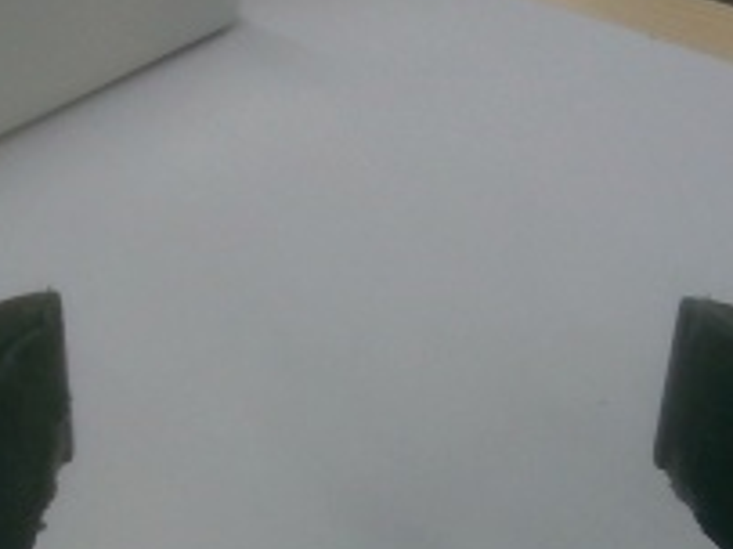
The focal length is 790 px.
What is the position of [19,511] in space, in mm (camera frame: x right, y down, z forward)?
(-37, 25, 79)

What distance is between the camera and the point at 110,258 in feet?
0.98

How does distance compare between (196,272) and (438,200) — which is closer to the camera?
(196,272)

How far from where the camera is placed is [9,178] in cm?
33.6

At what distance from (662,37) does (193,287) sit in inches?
12.05

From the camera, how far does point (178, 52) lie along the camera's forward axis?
409 millimetres

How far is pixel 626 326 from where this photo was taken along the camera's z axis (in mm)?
269

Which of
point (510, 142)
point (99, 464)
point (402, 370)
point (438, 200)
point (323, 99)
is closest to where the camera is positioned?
point (99, 464)

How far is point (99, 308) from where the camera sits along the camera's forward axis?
0.28 m

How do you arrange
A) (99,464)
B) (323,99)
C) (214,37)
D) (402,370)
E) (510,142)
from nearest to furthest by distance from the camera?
1. (99,464)
2. (402,370)
3. (510,142)
4. (323,99)
5. (214,37)

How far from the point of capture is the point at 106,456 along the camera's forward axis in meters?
0.23

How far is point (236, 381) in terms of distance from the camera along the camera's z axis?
254 mm

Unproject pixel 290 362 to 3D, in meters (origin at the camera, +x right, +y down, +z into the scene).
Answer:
(-0.026, 0.029, 0.260)

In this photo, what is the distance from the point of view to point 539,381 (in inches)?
9.96

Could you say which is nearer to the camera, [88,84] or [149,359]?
[149,359]

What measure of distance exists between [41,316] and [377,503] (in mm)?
155

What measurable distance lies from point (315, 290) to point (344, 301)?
0.01 meters

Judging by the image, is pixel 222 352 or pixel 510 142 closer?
pixel 222 352

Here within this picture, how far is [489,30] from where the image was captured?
414 millimetres

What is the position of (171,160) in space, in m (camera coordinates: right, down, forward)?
(-0.086, -0.050, 0.340)

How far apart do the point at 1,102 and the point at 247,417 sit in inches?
8.05

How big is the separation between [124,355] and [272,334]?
51 millimetres

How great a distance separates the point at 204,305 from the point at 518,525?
5.13 inches
